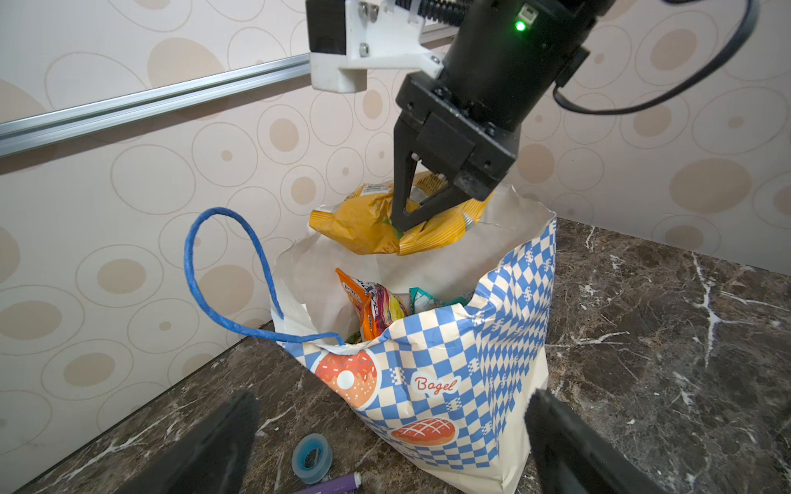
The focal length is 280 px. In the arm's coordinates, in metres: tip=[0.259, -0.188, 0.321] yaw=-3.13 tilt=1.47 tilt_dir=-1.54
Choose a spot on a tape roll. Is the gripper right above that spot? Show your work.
Tape roll: pixel (313, 455)
Where the gripper would land: below the picture
Error right in the picture: about -0.175 m
Error up in the picture: about 0.121 m
Picture right, in the arm's axes = (cos(yaw), sin(yaw)) = (cos(-3.13), sin(-3.13)) = (-1.000, -0.012)
Picture up, in the arm's axes = (-sin(yaw), cos(yaw)) = (0.012, -1.000)
Move = error right * picture right + error up * picture up = -0.175 * (-1.000, -0.012) + 0.121 * (0.012, -1.000) = (0.176, -0.119) m
Target = tip + move = (0.259, -0.188) + (0.176, -0.119) = (0.435, -0.307) m
Distance to move = sqrt(0.176^2 + (-0.119)^2) = 0.212 m
Lined up (within 0.02 m)? 0.212 >= 0.02, so no
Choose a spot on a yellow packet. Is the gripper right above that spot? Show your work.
Yellow packet: pixel (363, 222)
Where the gripper would land: below the picture
Error right in the picture: about -0.028 m
Error up in the picture: about 0.155 m
Picture right, in the arm's axes = (cos(yaw), sin(yaw)) = (cos(-3.13), sin(-3.13)) = (-1.000, -0.012)
Picture up, in the arm's axes = (-sin(yaw), cos(yaw)) = (0.012, -1.000)
Move = error right * picture right + error up * picture up = -0.028 * (-1.000, -0.012) + 0.155 * (0.012, -1.000) = (0.030, -0.155) m
Target = tip + move = (0.259, -0.188) + (0.030, -0.155) = (0.289, -0.343) m
Distance to move = sqrt(0.030^2 + (-0.155)^2) = 0.158 m
Lined up (within 0.02 m)? 0.158 >= 0.02, so no
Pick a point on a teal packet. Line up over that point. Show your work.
Teal packet: pixel (421, 300)
Where the gripper would land: below the picture
Error right in the picture: about 0.001 m
Error up in the picture: about 0.294 m
Picture right, in the arm's axes = (cos(yaw), sin(yaw)) = (cos(-3.13), sin(-3.13)) = (-1.000, -0.012)
Picture up, in the arm's axes = (-sin(yaw), cos(yaw)) = (0.012, -1.000)
Move = error right * picture right + error up * picture up = 0.001 * (-1.000, -0.012) + 0.294 * (0.012, -1.000) = (0.003, -0.294) m
Target = tip + move = (0.259, -0.188) + (0.003, -0.294) = (0.262, -0.482) m
Distance to move = sqrt(0.003^2 + (-0.294)^2) = 0.294 m
Already lined up (within 0.02 m)? 0.294 >= 0.02, so no
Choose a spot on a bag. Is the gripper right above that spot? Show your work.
Bag: pixel (492, 342)
Where the gripper would land: below the picture
Error right in the picture: about 0.061 m
Error up in the picture: about 0.096 m
Picture right, in the arm's axes = (cos(yaw), sin(yaw)) = (cos(-3.13), sin(-3.13)) = (-1.000, -0.012)
Picture up, in the arm's axes = (-sin(yaw), cos(yaw)) = (0.012, -1.000)
Move = error right * picture right + error up * picture up = 0.061 * (-1.000, -0.012) + 0.096 * (0.012, -1.000) = (-0.060, -0.097) m
Target = tip + move = (0.259, -0.188) + (-0.060, -0.097) = (0.199, -0.285) m
Distance to move = sqrt((-0.060)^2 + (-0.097)^2) = 0.114 m
Lined up (within 0.02 m)? 0.114 >= 0.02, so no
